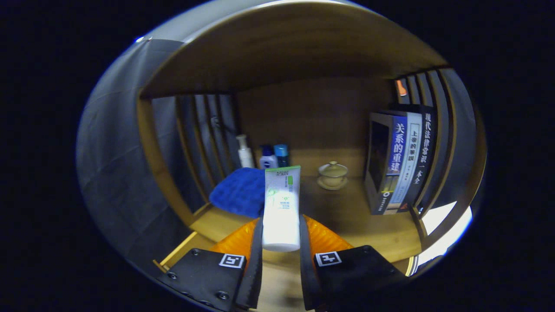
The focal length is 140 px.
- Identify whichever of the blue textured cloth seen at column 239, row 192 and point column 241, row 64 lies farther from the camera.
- I'd go with the blue textured cloth seen at column 239, row 192.
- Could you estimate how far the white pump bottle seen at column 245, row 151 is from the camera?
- About 47.5 centimeters.
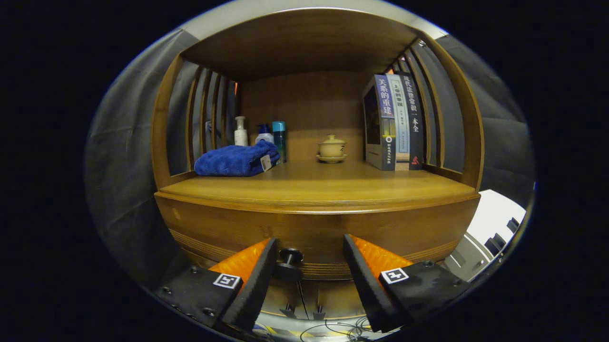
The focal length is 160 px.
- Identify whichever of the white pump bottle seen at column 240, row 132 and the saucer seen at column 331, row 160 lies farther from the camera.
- I'd go with the white pump bottle.
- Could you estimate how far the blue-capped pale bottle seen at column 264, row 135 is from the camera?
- About 47.3 centimeters.
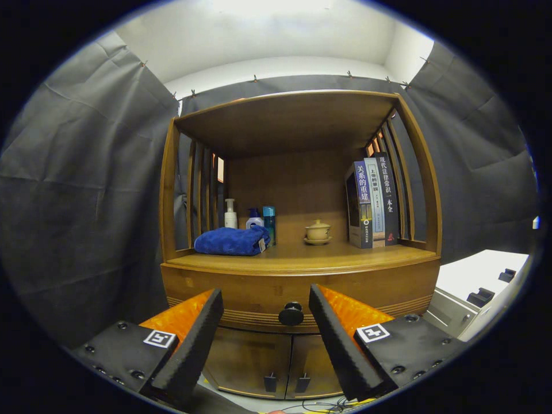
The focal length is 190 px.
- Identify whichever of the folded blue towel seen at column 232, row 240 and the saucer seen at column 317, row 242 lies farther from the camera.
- I'd go with the saucer.
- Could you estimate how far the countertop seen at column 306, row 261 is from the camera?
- About 33.9 centimeters.
